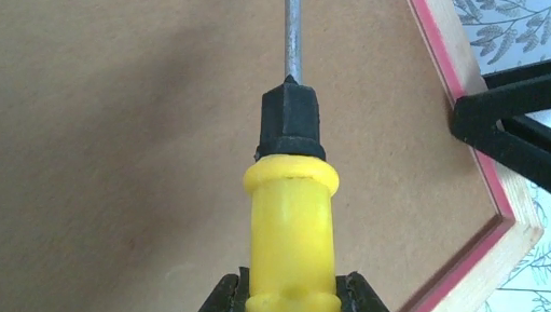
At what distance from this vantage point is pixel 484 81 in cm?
18.5

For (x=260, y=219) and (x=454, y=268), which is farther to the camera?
(x=454, y=268)

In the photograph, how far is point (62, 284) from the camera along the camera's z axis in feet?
0.384

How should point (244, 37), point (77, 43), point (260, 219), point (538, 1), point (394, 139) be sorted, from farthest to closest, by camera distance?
1. point (538, 1)
2. point (394, 139)
3. point (244, 37)
4. point (77, 43)
5. point (260, 219)

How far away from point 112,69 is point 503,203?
15.9 centimetres

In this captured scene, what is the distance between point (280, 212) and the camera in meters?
0.085

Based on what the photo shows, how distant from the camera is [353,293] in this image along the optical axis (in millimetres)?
81

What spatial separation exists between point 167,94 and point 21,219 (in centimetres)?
4.9

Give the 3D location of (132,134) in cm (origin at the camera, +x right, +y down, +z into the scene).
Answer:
(-4.0, -0.6, 12.9)

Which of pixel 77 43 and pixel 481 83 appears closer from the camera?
pixel 77 43

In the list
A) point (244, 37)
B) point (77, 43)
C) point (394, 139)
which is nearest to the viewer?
point (77, 43)

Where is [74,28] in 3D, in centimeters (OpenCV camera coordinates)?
(-5.4, -3.4, 12.4)

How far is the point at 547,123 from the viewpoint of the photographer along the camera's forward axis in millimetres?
227

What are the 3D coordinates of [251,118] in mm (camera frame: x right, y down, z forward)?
(-7, -12, 146)

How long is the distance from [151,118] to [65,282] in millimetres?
47

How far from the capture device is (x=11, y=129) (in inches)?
4.57

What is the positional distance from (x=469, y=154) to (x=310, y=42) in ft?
0.272

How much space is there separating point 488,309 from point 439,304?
0.040 meters

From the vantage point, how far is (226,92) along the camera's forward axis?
14.3 cm

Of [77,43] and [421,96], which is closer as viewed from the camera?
[77,43]

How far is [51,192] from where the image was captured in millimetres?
118

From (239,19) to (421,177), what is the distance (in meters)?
0.088

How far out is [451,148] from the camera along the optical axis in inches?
7.19
